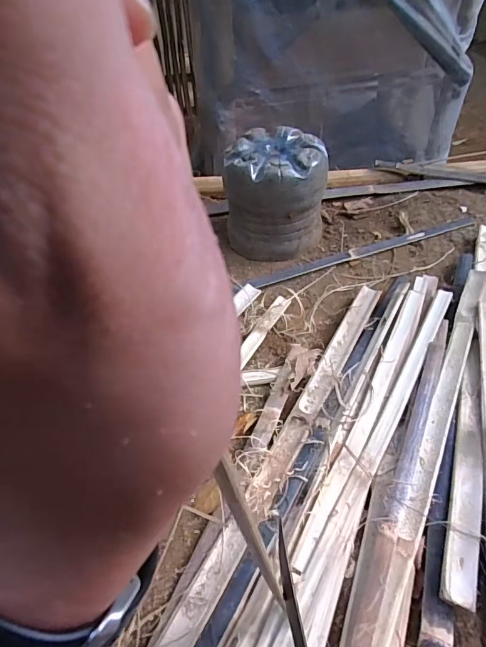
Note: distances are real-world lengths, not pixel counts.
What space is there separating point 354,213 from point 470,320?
49.3 cm

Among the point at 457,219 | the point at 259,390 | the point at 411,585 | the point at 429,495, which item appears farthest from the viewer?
the point at 457,219

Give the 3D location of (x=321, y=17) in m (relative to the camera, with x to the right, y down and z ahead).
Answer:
(0.211, -0.823, 1.161)

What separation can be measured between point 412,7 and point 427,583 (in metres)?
1.36

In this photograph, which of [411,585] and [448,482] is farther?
[448,482]

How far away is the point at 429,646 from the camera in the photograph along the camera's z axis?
514mm

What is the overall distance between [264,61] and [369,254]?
63.5 cm

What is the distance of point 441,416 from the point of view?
0.71 m

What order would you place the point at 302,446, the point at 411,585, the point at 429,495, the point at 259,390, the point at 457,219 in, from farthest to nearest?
the point at 457,219 → the point at 259,390 → the point at 302,446 → the point at 429,495 → the point at 411,585

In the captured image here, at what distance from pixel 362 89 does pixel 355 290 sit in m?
0.81

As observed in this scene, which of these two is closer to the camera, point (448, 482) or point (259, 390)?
point (448, 482)

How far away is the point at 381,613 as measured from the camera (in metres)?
0.53

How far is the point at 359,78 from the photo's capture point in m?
1.37

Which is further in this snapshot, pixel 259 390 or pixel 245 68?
pixel 245 68

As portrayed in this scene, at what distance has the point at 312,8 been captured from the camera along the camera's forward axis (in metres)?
1.14

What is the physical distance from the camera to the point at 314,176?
0.94 m

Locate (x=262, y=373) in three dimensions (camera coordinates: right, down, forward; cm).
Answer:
(3.8, 9.6, 83.0)

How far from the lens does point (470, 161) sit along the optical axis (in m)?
1.48

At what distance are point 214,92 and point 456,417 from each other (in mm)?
1088

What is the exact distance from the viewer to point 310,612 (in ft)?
1.81

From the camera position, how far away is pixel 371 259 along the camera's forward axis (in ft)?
3.51

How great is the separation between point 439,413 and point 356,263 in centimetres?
45.7

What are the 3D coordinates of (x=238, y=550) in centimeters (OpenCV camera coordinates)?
(-0.6, 32.0, 60.9)
